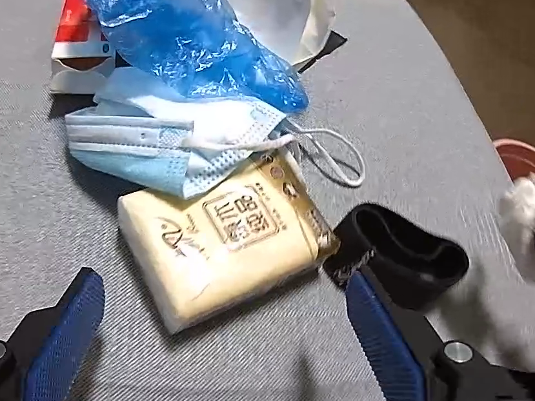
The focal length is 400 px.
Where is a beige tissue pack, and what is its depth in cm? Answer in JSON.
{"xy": [227, 252], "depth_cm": 13.7}
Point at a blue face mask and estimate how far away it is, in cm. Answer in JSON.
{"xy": [156, 149], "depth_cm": 14.9}
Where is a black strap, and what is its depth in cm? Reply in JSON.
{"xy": [408, 258], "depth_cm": 15.4}
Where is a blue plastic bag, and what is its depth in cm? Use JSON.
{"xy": [175, 26], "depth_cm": 15.3}
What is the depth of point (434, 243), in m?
0.162
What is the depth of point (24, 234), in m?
0.149
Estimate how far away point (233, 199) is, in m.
0.149
